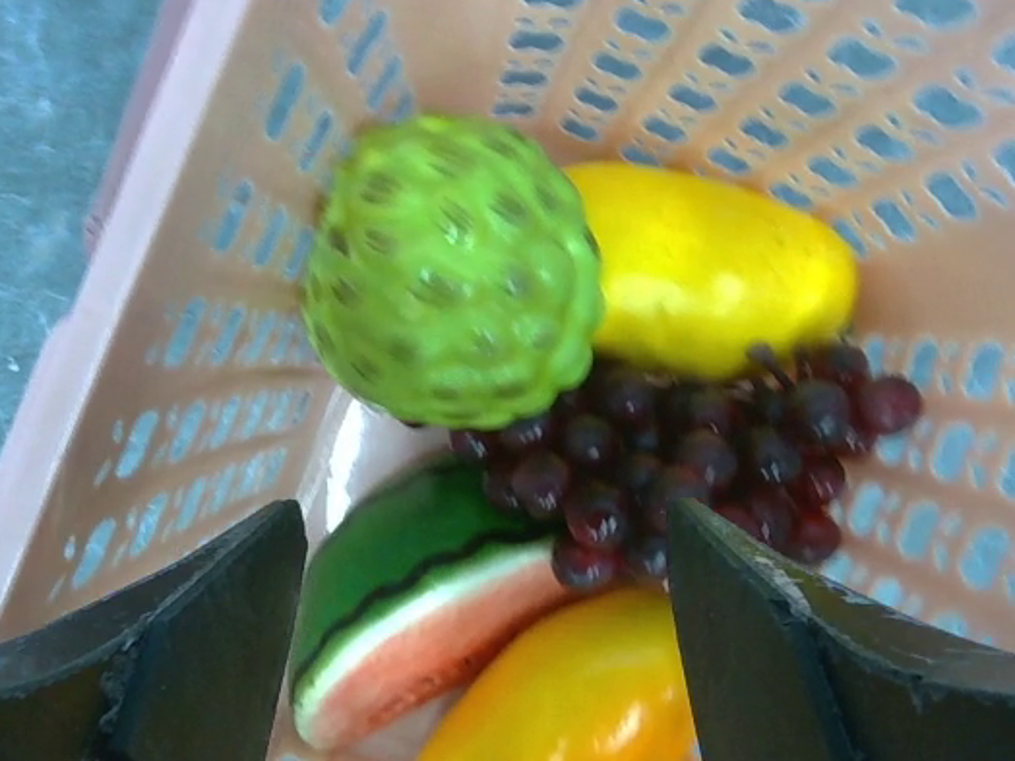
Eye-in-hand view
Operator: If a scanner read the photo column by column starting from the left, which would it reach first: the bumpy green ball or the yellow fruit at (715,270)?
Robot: The bumpy green ball
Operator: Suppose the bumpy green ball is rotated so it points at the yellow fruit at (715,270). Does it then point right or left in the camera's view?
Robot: Right
